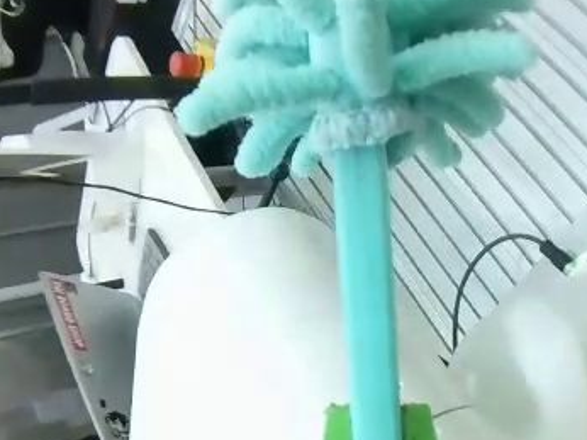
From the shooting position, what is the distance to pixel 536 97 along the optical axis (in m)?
0.517

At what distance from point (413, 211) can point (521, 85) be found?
0.193 meters

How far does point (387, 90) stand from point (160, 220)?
0.894 m

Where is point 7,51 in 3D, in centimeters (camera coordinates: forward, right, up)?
(247.5, -128.0, 77.3)

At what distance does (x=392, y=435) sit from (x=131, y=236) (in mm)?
1018

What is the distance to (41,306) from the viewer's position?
2827mm

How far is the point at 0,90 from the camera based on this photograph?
474 mm

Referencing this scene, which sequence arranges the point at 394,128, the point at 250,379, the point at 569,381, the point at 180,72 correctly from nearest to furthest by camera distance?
1. the point at 394,128
2. the point at 250,379
3. the point at 569,381
4. the point at 180,72

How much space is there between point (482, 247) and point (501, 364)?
1.131 ft

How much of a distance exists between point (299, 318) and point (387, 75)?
13.0 cm

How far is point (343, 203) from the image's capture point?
0.109 m

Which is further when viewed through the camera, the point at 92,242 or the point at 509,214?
the point at 92,242

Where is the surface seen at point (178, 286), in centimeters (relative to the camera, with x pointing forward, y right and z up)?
(23.9, -4.6, -2.5)

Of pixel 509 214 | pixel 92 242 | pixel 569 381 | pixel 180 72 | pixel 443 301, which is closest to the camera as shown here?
pixel 569 381

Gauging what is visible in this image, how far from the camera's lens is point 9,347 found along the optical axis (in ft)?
8.605

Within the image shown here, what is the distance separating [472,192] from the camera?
58.9 cm

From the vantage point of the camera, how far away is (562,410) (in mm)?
225

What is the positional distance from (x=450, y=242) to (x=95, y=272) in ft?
2.914

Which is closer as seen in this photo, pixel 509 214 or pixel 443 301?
pixel 509 214

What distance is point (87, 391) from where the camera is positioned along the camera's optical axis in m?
0.808

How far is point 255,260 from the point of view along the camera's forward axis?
23.3 centimetres

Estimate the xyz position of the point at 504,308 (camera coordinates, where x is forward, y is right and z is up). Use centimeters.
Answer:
(29.1, 10.5, -4.3)

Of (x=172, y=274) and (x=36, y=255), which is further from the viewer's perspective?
(x=36, y=255)
